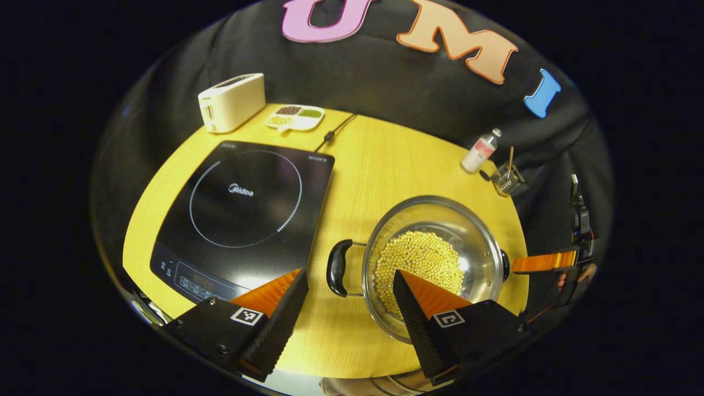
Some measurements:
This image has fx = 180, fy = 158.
the point at (x=454, y=103) depth (from camera): 38.9 centimeters
the divided dish located at (x=295, y=116) depth from viewpoint: 41.7 centimeters
distance camera to the induction cooktop located at (x=242, y=214): 20.3 centimeters
